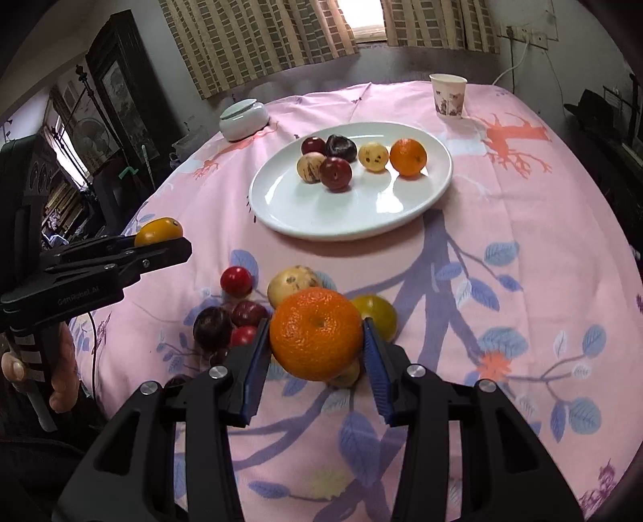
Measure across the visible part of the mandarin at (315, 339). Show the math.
Physical size: about 4.5 cm
Opposite edges: (312, 381), (320, 287)
Size in the image = sqrt((320 - 312)^2 + (381 - 287)^2) = 94 px
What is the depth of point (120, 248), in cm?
14.5
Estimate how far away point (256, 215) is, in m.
0.261
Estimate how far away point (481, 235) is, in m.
0.202
